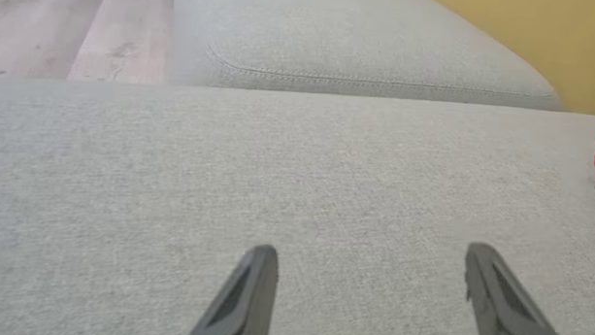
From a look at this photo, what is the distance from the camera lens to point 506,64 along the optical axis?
2.370 feet

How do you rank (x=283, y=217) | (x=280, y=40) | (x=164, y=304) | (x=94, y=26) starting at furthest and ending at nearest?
(x=94, y=26), (x=280, y=40), (x=283, y=217), (x=164, y=304)

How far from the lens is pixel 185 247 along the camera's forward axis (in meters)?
0.221

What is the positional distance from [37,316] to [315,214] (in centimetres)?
12.9

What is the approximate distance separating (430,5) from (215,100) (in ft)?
2.397

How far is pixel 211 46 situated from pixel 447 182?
1.401ft

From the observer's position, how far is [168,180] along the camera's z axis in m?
0.265

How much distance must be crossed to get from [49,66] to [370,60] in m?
1.025

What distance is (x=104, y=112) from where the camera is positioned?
33.7 centimetres

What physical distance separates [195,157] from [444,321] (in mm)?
169

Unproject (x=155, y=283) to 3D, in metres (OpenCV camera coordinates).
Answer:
(-0.058, 0.048, 0.202)

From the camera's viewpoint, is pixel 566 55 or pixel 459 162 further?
pixel 566 55

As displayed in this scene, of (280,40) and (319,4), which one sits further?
(319,4)

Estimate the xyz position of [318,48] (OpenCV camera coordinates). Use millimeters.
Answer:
(30, -152, 631)

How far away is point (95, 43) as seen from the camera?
1550 millimetres

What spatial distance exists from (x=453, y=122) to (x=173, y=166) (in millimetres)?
243

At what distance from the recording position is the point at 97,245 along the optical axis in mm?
218

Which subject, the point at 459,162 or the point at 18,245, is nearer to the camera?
the point at 18,245

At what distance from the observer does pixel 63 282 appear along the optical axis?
7.80 inches

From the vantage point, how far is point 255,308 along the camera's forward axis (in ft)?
0.282

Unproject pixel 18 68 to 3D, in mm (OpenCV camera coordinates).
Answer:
(-691, -243, 1318)

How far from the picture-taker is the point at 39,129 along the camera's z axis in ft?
0.993

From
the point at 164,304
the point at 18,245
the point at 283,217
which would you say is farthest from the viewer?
the point at 283,217
